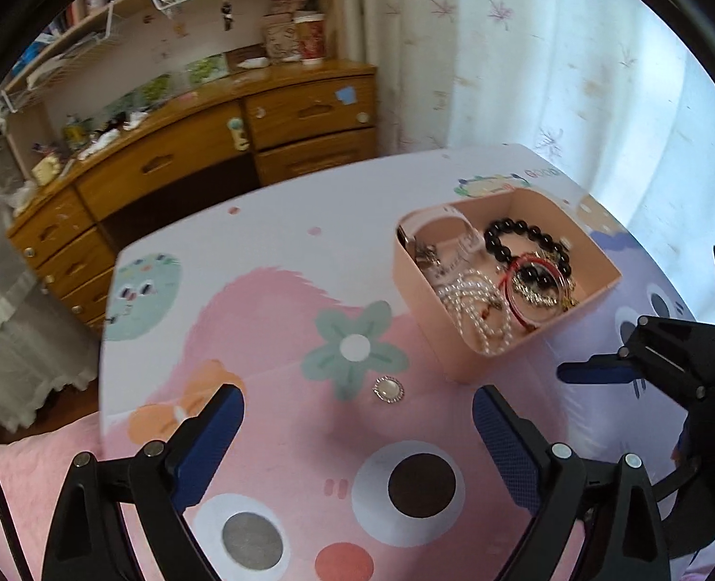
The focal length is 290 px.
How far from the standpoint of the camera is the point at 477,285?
0.226 meters

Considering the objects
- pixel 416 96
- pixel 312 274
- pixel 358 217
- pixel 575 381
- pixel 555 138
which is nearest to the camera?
pixel 575 381

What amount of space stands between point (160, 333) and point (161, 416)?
0.253 feet

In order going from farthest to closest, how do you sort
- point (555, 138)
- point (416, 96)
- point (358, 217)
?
point (416, 96), point (555, 138), point (358, 217)

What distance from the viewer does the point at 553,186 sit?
1.113 feet

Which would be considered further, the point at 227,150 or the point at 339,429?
the point at 227,150

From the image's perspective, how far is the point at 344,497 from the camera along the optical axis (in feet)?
0.458

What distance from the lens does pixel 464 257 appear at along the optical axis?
210 mm

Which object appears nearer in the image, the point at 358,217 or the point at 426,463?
the point at 426,463

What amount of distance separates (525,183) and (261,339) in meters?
0.376

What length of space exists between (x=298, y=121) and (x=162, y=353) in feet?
2.107

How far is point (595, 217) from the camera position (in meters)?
0.299

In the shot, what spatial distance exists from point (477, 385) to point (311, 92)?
0.707 meters

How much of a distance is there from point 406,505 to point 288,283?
188mm

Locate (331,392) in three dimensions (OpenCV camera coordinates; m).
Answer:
(-0.017, 0.066, 0.182)

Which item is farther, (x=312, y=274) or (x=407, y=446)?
(x=312, y=274)

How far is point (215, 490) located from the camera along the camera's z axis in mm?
139

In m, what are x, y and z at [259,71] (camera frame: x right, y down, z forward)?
(-0.312, -0.717, 0.714)

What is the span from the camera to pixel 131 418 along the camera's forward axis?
16.5 cm

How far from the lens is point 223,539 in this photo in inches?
4.65

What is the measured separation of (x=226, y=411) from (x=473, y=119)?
0.551m

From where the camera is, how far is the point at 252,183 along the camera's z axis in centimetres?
72.6

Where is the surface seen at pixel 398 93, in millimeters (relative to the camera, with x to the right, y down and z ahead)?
(101, -480, 590)
